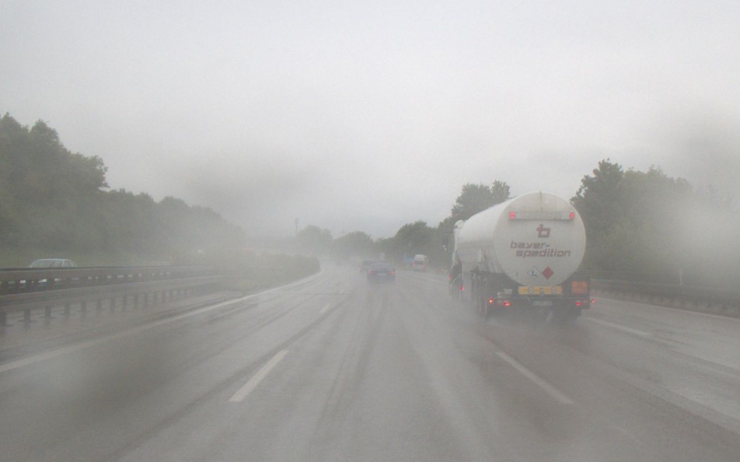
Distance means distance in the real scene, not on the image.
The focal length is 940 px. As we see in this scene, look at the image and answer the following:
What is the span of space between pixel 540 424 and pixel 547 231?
449cm

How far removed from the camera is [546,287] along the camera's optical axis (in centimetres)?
2313

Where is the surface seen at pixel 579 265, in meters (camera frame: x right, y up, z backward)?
(5.17, -0.80, -23.04)

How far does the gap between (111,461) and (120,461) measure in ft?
0.29

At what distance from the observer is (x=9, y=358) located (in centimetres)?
1566

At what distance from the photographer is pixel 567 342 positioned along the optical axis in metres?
22.9

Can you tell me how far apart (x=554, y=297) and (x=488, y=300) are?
162 centimetres

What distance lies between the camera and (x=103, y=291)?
84.2 feet

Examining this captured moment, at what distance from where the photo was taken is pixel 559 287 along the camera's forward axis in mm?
23089

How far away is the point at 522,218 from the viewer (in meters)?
22.9

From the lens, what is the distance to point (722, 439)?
333 inches

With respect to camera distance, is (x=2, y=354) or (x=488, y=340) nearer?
(x=2, y=354)

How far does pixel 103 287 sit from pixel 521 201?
1157cm

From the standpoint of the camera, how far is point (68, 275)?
1117 inches

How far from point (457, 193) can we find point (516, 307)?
10.0 feet

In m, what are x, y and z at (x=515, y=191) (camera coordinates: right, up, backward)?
(3.58, 0.92, -23.15)

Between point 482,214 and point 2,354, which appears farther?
point 482,214

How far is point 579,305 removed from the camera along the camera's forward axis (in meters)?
23.0

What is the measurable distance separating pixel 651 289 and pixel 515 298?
330 cm

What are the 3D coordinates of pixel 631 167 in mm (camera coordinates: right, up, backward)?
(6390, 1491, -22788)
